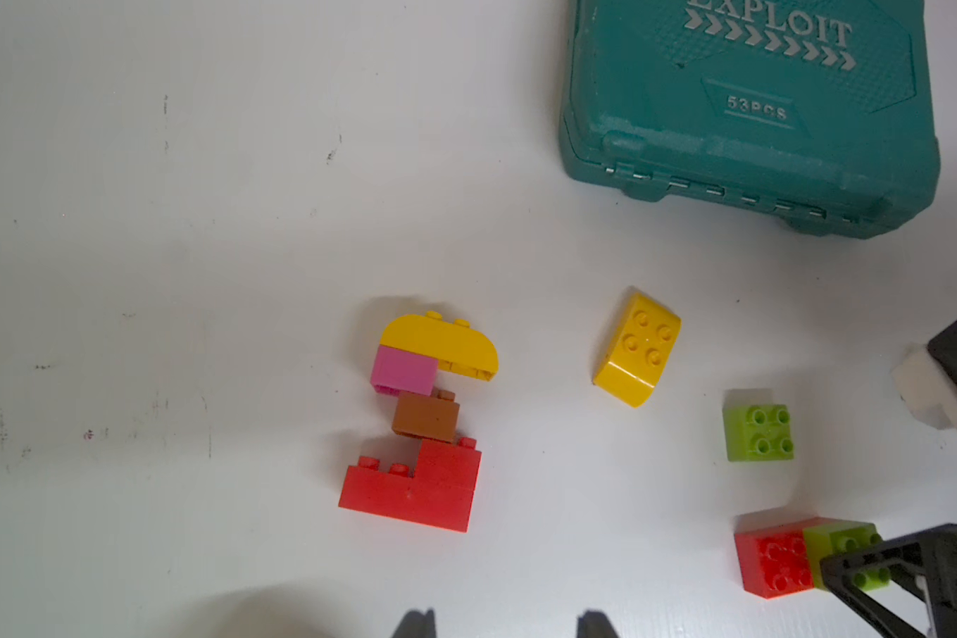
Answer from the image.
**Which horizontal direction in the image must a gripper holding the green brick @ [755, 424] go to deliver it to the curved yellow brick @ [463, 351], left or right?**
Left.

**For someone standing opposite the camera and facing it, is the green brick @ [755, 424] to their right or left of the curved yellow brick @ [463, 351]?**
Left.

